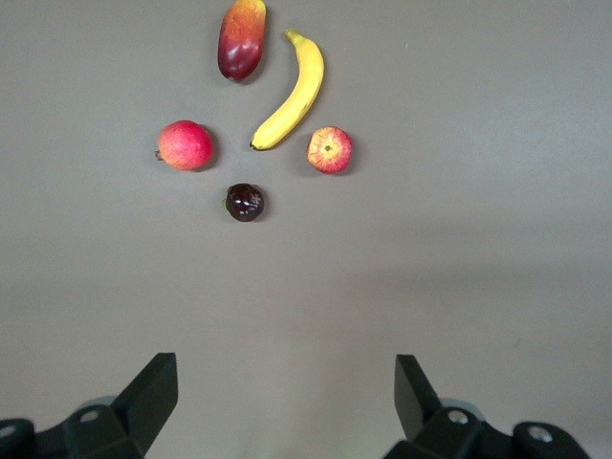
A straight line from the surface at (22, 176) to the apple at pixel (330, 149) would be 52.8 centimeters long.
In this image, the depth of the banana at pixel (303, 94) is roughly 55.5 centimeters.
The estimated depth of the apple at pixel (330, 149) from the camera is 53.6 centimeters.
The scene depth at the surface at (379, 153) is 60.1 centimeters.
By my estimate, the surface at (22, 176) is 62.6 centimeters from the camera.
By my estimate, the surface at (44, 370) is 67.6 centimeters from the camera.
Straight-line distance, the banana at pixel (303, 94) to the surface at (282, 178): 13.6 centimeters.
Straight-line distance, the surface at (379, 153) to the surface at (44, 370): 71.6 centimeters.
